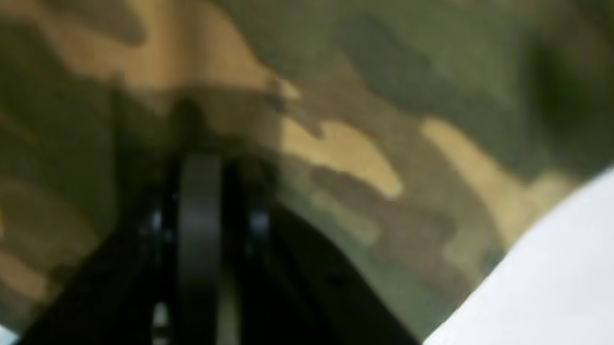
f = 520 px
1. Ranking point (592, 44) and point (567, 309) by distance from the camera, which comes out farther?
A: point (567, 309) B: point (592, 44)
A: point (567, 309)
2. What's the straight distance from point (592, 44) over to point (567, 309)?
A: 6 cm B: 12 cm C: 3 cm D: 23 cm
A: 6 cm
3. camera to point (546, 257) distance pls
A: 13 cm B: 19 cm
A: 13 cm
4. From the camera, how far is point (129, 163)?
A: 11 cm B: 3 cm C: 5 cm D: 22 cm
A: 11 cm
5. what depth is point (607, 100) at
A: 12 cm B: 6 cm
A: 12 cm
6. Find the depth of point (404, 156).
A: 11 cm B: 17 cm
A: 11 cm
7. Please report the distance between the lens and point (339, 114).
A: 11 cm B: 16 cm
A: 11 cm
